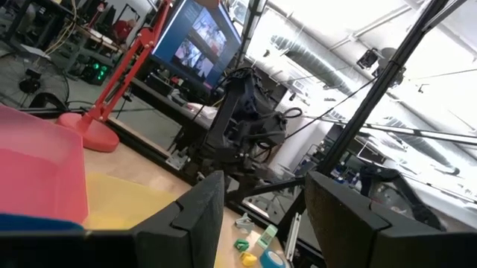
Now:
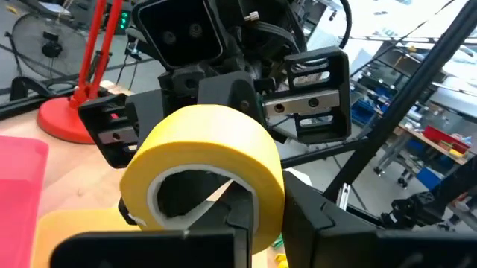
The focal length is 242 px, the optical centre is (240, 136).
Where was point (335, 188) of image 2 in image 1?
[288, 218]
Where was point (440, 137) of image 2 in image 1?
hidden
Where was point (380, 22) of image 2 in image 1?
[330, 107]
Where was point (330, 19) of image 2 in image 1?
[290, 99]
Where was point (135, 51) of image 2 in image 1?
[127, 94]
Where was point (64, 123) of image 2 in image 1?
[78, 130]
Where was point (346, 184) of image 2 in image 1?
[298, 214]
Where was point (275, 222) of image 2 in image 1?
moved
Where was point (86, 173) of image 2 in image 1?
[94, 168]
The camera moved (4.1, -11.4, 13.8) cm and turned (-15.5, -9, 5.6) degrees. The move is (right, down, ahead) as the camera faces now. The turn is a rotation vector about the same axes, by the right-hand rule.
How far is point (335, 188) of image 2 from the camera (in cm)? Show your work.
In image 1: (288, 218)
Lens distortion: small
With the camera's turn undone = (288, 218) rotated by (15.5, 9, -5.6) degrees = (330, 145)
Shift in y = 145 - 188 = -43 px
Pixels from centre = 145 - 136 = 9 px
Depth = (focal length × move down - pixels from centre × move ahead) / shift = (242 × (-11.4) - 9 × 13.8) / (-43) = (-2758.8 - 124.2) / (-43) = -2883 / (-43) = 67.0 cm
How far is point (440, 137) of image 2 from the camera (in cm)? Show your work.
In image 1: hidden, so can't triangulate
Depth by eye ≈ 379.6 cm
